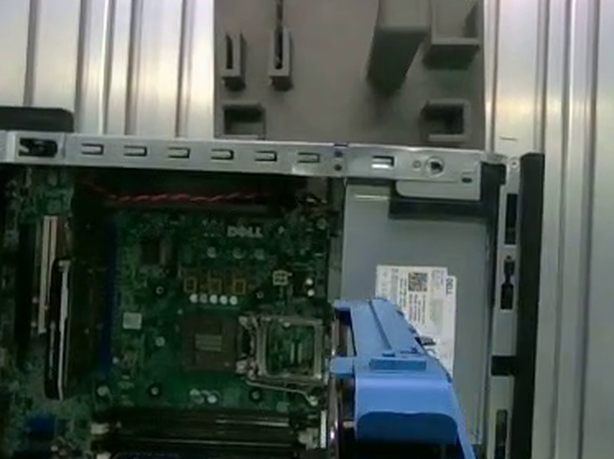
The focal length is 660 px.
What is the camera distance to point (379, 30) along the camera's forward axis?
0.365 meters

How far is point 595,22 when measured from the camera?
502mm

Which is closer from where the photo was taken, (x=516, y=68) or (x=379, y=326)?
(x=379, y=326)

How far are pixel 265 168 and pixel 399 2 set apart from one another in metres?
0.122

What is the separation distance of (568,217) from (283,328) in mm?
235

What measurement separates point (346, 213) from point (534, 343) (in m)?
0.118

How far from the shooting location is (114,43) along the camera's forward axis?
0.517m

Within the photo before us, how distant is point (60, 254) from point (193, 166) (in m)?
0.198

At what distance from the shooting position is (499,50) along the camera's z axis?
503 mm

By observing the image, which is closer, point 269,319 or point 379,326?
point 379,326

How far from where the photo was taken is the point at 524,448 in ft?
1.076

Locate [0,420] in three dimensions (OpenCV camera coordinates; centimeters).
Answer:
(-22.6, 14.2, 49.4)

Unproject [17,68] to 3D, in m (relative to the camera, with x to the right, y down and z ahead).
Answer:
(-0.226, -0.126, 0.520)

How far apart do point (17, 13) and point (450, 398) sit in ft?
1.692

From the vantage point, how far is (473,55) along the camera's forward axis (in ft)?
1.566

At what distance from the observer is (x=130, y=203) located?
36.1 cm

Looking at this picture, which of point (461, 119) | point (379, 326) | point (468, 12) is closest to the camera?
point (379, 326)

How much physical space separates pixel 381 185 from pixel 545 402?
26.3 cm

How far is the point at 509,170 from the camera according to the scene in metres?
0.334

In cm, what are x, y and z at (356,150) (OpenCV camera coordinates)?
(2.6, -4.0, 33.4)

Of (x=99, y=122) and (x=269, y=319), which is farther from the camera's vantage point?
(x=99, y=122)

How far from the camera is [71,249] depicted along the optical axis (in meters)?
0.425

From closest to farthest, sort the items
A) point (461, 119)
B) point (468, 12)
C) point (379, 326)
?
point (379, 326) < point (461, 119) < point (468, 12)
